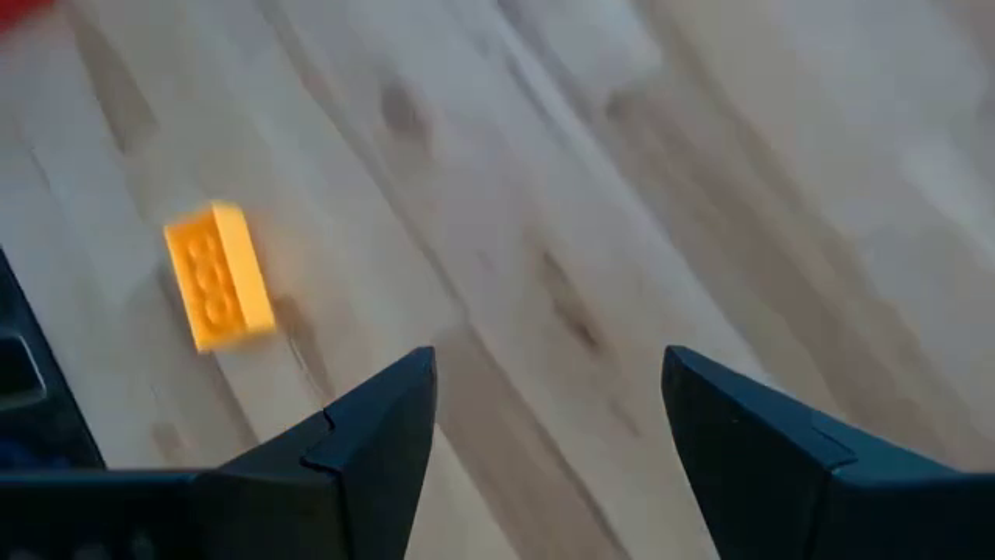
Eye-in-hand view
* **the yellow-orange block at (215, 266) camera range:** 24 cm.
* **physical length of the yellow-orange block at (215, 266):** 6 cm.
